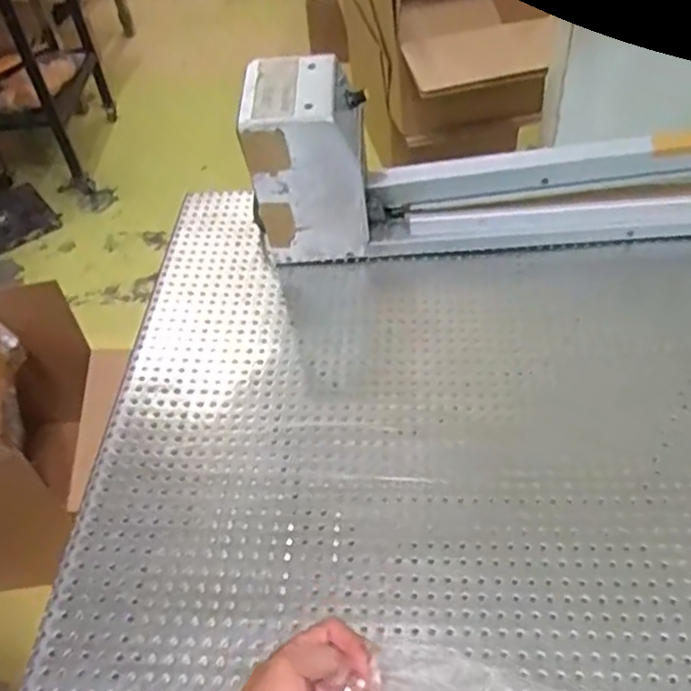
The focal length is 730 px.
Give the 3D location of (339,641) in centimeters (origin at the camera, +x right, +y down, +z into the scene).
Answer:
(-0.4, 19.7, 48.2)

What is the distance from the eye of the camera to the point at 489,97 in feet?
5.509

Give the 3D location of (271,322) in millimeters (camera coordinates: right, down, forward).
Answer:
(-79, -25, 769)

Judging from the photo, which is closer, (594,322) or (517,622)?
(517,622)

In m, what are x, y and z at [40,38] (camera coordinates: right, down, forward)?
(-0.859, -0.864, 2.043)

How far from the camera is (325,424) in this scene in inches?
26.18

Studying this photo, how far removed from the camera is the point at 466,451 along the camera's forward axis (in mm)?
650

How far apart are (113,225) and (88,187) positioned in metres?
0.183

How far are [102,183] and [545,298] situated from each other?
1.750 meters

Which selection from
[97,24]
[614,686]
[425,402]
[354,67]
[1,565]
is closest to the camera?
[614,686]

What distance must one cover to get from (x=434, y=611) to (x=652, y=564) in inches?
6.79

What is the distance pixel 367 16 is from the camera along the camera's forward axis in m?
1.848

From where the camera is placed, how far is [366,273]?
2.622 ft

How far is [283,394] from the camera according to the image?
0.695 m

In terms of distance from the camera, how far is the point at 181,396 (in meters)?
0.698

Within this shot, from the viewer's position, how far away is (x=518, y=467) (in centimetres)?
63.2

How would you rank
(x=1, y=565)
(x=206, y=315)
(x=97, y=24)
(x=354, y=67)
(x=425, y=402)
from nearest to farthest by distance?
(x=425, y=402)
(x=206, y=315)
(x=1, y=565)
(x=354, y=67)
(x=97, y=24)

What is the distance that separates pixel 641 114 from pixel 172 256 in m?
0.958

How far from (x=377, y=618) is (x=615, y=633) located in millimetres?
174

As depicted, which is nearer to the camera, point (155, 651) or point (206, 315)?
point (155, 651)

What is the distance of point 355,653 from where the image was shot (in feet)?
1.552

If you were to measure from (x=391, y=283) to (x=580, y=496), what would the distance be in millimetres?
301
